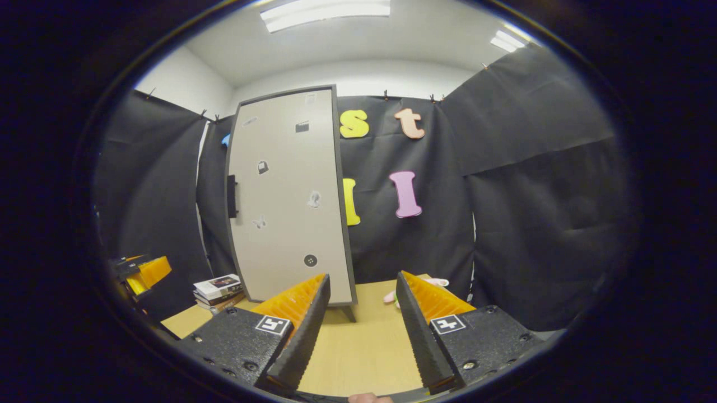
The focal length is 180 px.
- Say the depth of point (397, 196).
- 42.0in
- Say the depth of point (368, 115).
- 43.9in
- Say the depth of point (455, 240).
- 40.6in
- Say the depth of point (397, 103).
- 44.3in
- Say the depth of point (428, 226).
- 41.3in
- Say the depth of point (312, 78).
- 47.4in
